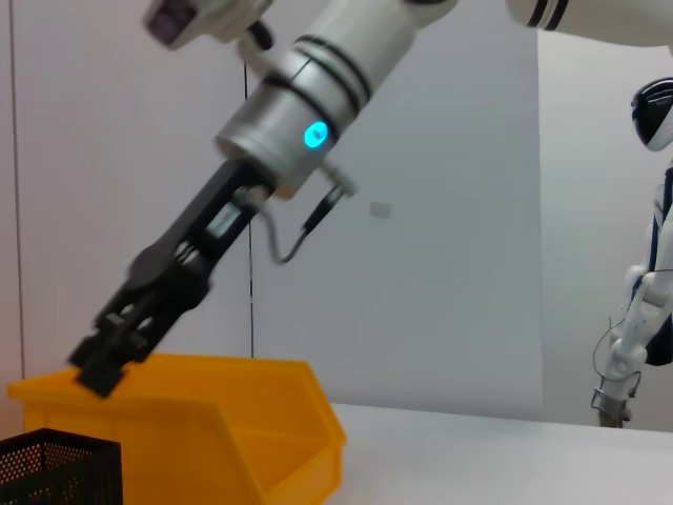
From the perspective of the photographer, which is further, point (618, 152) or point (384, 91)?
point (618, 152)

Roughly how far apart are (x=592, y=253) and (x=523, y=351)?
154.5 cm

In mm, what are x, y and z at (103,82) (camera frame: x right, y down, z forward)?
(-233, -178, 666)

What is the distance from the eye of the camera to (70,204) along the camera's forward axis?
24.27 inches

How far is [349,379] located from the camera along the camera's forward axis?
870mm

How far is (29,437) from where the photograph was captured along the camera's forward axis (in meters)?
0.391

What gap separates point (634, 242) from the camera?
84.72 inches

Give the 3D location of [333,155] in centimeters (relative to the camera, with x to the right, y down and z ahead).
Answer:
(0.6, -13.9, 88.4)

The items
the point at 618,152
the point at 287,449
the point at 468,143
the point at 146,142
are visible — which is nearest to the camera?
the point at 287,449

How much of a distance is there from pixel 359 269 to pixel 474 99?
0.267 metres

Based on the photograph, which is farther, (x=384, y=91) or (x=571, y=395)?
(x=571, y=395)

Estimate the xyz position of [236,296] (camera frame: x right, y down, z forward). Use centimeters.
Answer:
(-13.0, 5.7, 89.2)

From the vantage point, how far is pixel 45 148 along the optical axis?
1.939 ft

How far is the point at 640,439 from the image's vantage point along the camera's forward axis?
0.672 m

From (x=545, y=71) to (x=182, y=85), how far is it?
1789mm

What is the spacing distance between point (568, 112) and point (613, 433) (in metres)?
1.763

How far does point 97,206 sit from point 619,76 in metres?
2.037

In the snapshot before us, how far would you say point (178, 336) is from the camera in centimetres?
76.8

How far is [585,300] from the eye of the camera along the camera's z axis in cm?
220.5

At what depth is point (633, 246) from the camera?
215.3cm

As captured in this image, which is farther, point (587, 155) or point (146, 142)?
point (587, 155)

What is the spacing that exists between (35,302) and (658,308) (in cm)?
163.1

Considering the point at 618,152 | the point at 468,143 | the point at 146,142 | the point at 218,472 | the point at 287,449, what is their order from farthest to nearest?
the point at 618,152, the point at 468,143, the point at 146,142, the point at 287,449, the point at 218,472
